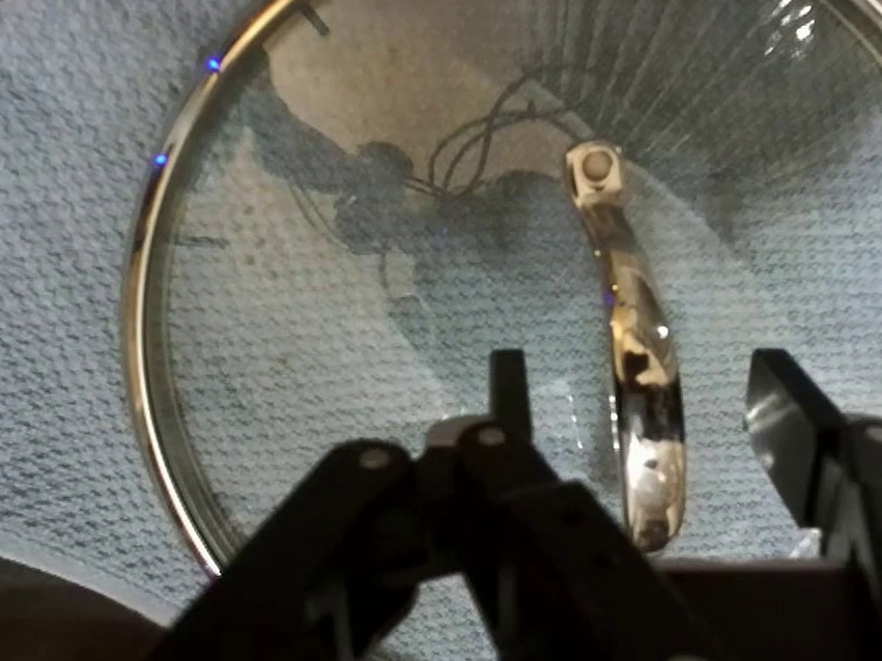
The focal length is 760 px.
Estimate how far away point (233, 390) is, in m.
0.219
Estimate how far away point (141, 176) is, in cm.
20.1
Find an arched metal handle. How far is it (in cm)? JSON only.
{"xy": [654, 409], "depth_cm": 16.7}
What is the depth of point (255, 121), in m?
0.202
